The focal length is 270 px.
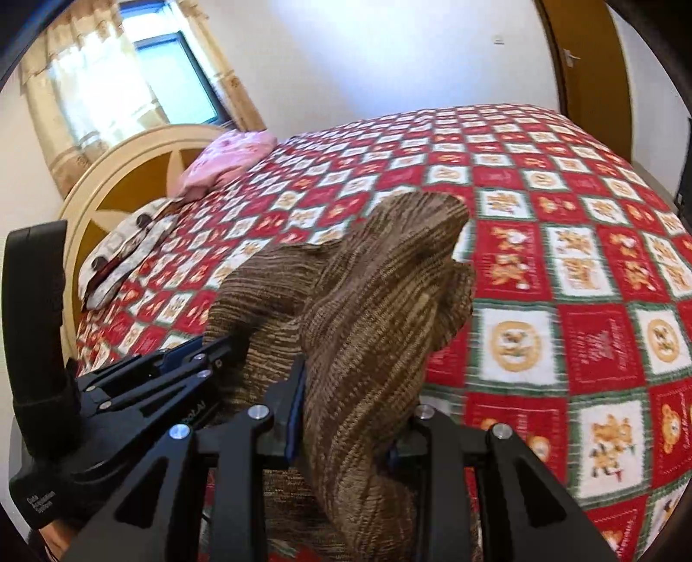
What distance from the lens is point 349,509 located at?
0.063 meters

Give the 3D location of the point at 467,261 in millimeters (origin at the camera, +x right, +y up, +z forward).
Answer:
(139, 34, 262)

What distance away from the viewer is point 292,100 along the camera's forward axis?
5.675ft

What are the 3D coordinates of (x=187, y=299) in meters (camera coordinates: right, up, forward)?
(-0.276, -0.011, 0.430)

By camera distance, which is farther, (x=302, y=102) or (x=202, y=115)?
(x=302, y=102)

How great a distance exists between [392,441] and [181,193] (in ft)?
4.399

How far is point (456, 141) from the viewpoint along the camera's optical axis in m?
0.524

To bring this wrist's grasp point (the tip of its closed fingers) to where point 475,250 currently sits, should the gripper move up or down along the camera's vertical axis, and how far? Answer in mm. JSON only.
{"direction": "up", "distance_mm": 85}

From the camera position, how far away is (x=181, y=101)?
3.983 feet

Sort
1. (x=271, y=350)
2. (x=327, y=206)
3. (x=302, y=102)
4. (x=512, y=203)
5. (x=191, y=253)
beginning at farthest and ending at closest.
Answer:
(x=302, y=102), (x=191, y=253), (x=327, y=206), (x=512, y=203), (x=271, y=350)

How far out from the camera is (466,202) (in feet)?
1.085

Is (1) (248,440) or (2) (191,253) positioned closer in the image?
(1) (248,440)

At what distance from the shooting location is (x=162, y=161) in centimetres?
106.7

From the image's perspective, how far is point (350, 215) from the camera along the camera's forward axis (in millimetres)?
410

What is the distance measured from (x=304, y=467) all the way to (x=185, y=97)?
6.955 ft

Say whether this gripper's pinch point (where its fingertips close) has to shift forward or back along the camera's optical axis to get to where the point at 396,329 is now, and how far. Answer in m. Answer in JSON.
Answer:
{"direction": "back", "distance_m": 0.045}

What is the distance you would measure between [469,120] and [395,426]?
3.032 ft

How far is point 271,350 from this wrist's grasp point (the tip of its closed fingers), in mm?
44

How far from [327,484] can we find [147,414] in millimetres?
82

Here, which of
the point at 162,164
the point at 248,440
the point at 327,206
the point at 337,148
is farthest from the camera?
the point at 162,164

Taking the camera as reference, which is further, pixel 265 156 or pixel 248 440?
pixel 265 156

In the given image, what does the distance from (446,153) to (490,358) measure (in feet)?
1.538

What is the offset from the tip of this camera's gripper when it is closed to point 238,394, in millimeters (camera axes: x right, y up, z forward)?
(-57, -20, 4)

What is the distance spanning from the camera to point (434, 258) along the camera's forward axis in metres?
0.096

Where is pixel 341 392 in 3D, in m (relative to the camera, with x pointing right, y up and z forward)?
(0.001, -0.032, 0.082)

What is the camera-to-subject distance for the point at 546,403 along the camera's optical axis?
0.138 metres

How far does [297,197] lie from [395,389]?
0.555 metres
